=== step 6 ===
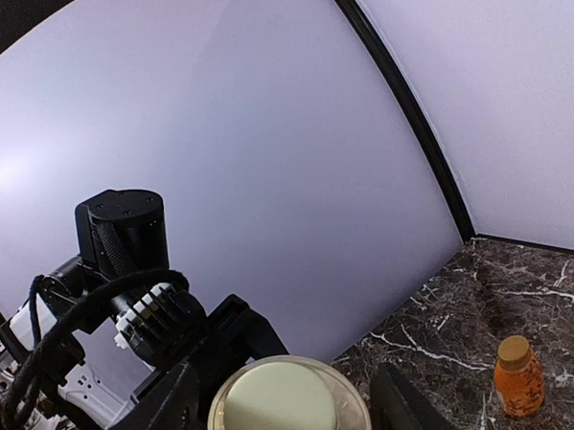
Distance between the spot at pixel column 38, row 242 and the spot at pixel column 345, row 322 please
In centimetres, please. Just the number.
65.4
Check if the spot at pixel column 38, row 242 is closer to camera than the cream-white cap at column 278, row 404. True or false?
False
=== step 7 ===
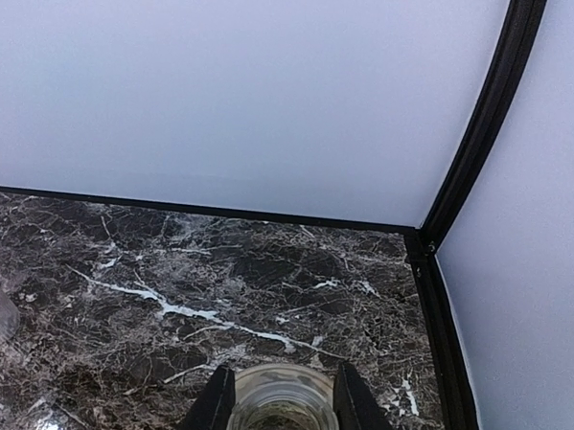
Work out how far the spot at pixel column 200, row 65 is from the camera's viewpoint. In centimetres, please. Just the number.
32.3
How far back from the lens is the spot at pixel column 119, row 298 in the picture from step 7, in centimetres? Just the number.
31.1
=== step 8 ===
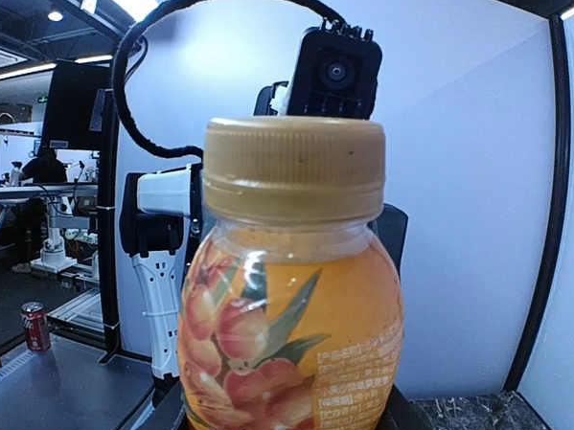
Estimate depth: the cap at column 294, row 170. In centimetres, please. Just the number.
5.9
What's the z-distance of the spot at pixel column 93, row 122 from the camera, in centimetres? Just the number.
71.8
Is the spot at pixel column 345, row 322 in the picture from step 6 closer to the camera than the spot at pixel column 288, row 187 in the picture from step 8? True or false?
False
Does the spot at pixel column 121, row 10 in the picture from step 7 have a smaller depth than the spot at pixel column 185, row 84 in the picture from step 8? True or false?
True
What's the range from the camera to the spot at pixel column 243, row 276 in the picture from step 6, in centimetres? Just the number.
61.9
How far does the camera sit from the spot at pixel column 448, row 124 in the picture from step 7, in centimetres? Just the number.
36.4
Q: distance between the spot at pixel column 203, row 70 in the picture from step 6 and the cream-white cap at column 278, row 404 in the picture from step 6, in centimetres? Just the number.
61.4
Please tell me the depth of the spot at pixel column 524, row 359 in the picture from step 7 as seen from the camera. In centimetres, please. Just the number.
25.0
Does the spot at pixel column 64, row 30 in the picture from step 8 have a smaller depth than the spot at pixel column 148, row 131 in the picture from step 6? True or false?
False
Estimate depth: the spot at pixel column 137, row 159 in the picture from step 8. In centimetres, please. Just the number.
63.3
